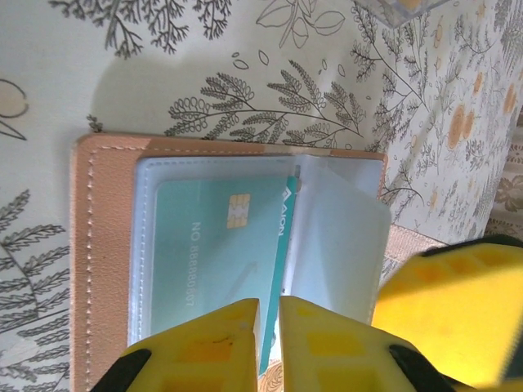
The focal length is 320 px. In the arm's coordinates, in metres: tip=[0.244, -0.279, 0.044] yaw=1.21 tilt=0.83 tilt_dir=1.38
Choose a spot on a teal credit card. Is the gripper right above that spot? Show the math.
Teal credit card: at (212, 245)
Going straight down, the gripper lands at: (217, 281)
Offset right in the image ≈ -0.001 m
Offset up in the image ≈ 0.015 m
Image right, in the arm's axes = (cos(yaw), sin(yaw)) = (cos(1.21), sin(1.21)) = (0.353, 0.936)
Image up, in the arm's axes = (-sin(yaw), cos(yaw)) = (-0.936, 0.353)
Move = offset right · image right + offset up · image up = -0.001 · (0.353, 0.936) + 0.015 · (-0.936, 0.353) = (-0.014, 0.004) m
New position = tip + move = (0.244, -0.279) + (-0.014, 0.004) = (0.230, -0.275) m
Length of the move = √((-0.014)² + 0.004²) = 0.015 m
Lined up (within 0.02 m)? 0.015 < 0.02, so yes
